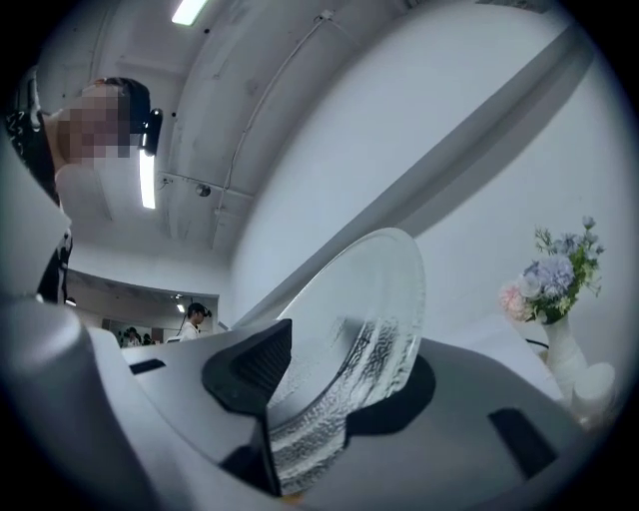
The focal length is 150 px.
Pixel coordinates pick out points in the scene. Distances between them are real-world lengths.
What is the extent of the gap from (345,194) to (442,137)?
447mm

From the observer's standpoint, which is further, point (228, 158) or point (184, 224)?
point (184, 224)

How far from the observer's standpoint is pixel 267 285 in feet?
3.909

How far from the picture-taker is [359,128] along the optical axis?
2.145 feet

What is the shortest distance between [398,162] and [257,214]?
173.1 cm

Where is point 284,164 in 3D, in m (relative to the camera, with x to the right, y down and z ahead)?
(-0.370, -0.899, 1.417)

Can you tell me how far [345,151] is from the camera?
0.715 m

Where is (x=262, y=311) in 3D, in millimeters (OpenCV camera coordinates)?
(-642, 681, 1552)

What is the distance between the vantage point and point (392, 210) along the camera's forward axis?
0.618 m

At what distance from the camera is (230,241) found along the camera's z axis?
9.195 ft

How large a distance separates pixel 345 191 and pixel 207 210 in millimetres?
2599

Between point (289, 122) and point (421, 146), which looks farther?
point (289, 122)

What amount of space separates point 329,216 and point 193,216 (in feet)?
9.073

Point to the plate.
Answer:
[369, 298]

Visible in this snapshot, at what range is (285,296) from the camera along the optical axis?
123.3 centimetres

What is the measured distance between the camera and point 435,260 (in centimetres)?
47.3

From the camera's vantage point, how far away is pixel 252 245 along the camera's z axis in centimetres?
173.5

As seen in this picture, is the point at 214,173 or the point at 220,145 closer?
the point at 220,145
